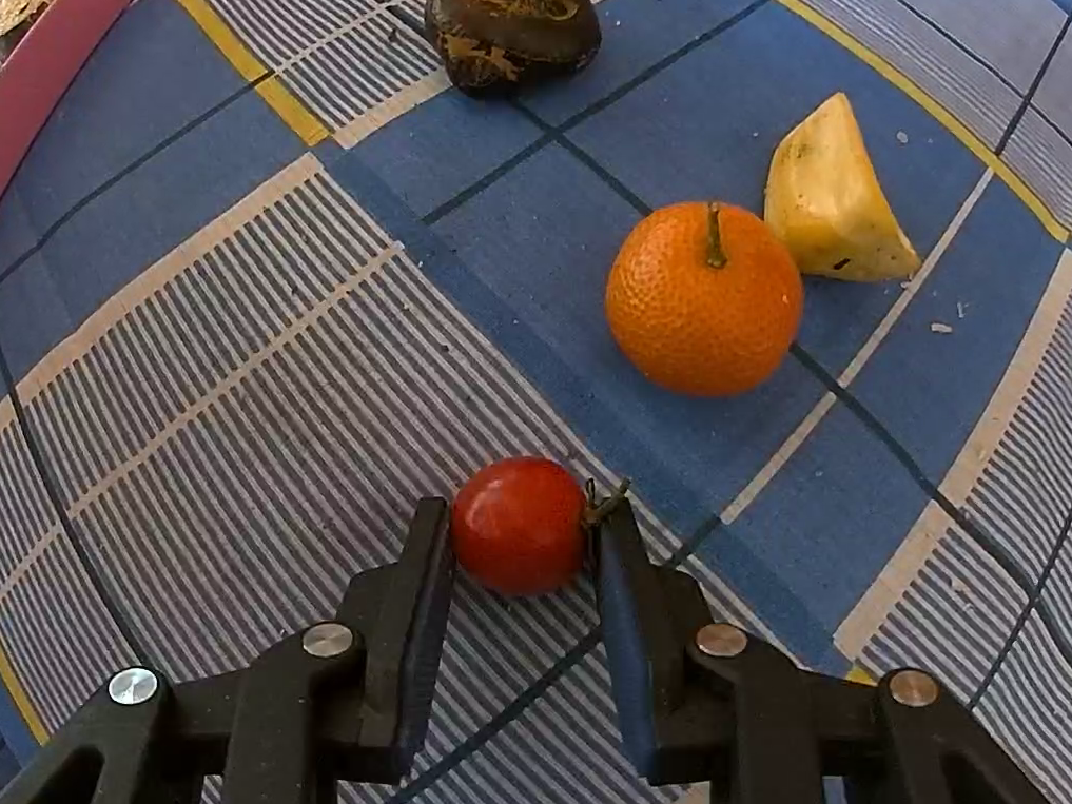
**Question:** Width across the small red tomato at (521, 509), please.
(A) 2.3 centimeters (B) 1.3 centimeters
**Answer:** A

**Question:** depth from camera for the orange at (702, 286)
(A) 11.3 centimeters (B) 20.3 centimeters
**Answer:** A

